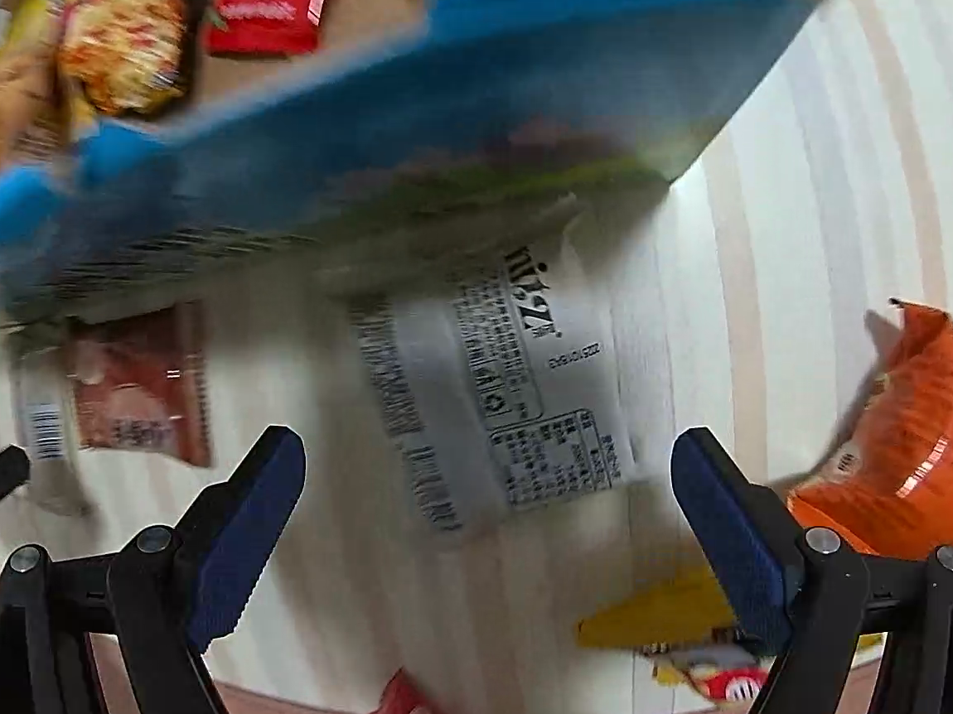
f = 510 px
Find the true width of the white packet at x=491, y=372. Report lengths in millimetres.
83 millimetres.
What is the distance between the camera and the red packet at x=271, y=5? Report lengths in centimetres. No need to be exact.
16 centimetres.
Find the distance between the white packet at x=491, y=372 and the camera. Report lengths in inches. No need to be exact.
7 inches.
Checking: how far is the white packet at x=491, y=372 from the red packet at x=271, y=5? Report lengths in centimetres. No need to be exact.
16 centimetres.
